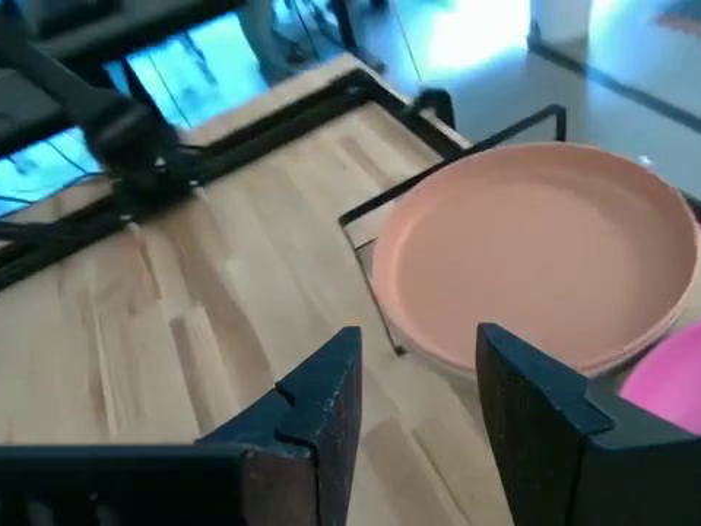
| depth at point (511,97) (centimetres) | 212.4 |
| distance to point (668,69) minus distance to point (275,298) (centimetres) | 141.7 |
| point (395,233) distance from lens (centimetres) | 33.8 |
| less depth (point (89,287) vs point (468,300)) | point (468,300) |
| point (231,244) depth (from camera) (centimetres) | 63.7 |
